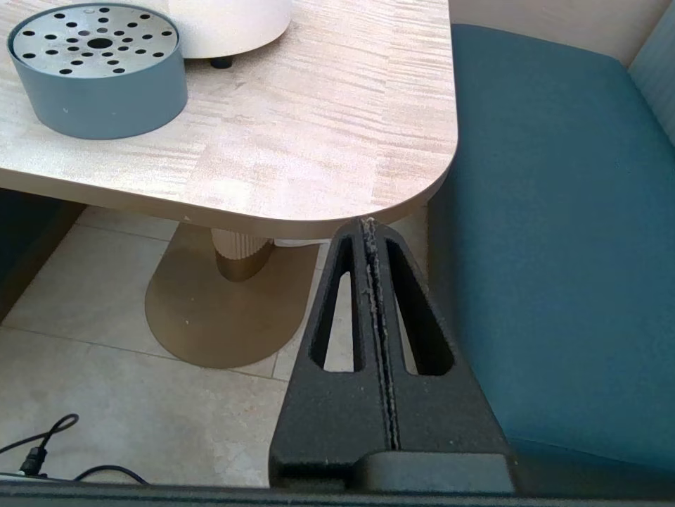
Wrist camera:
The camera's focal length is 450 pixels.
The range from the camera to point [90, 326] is 100.1 cm.
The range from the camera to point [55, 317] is 100.2 cm.
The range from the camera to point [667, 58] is 113.4 cm.
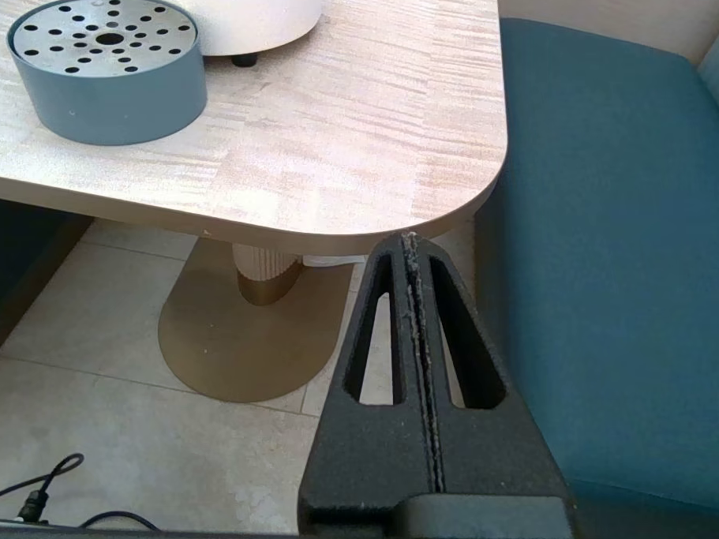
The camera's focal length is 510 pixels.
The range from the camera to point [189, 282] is 116.1 cm.
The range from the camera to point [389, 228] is 31.5 cm.
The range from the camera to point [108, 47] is 33.6 cm.
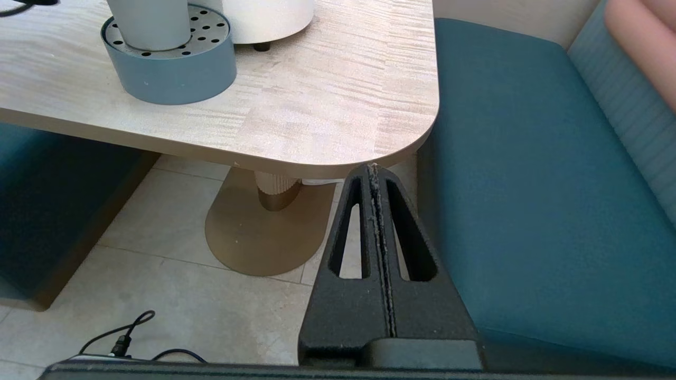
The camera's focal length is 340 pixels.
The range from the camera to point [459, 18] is 129.3 cm.
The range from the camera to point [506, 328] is 57.3 cm.
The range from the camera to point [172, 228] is 106.0 cm.
